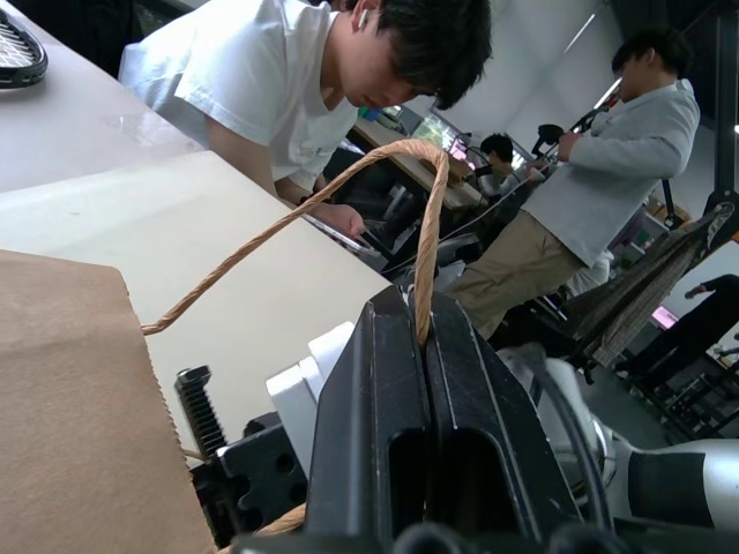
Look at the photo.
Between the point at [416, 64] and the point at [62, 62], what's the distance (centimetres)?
45.7
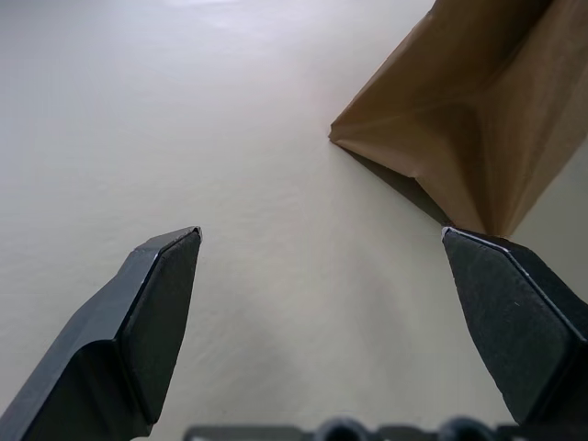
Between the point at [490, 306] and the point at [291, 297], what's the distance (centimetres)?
8.3
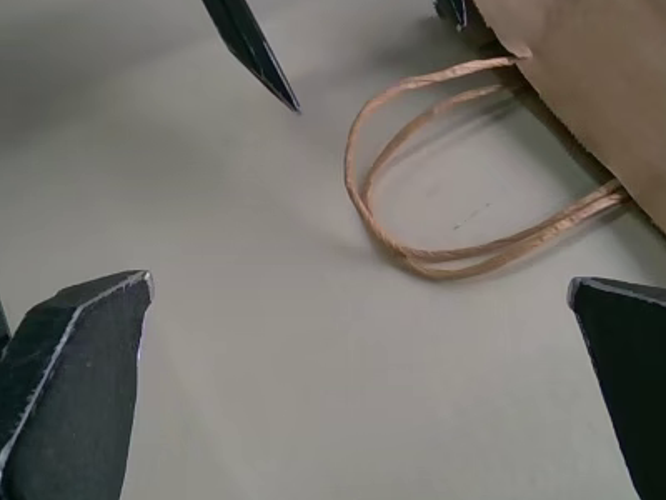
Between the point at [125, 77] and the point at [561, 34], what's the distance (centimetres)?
20.3
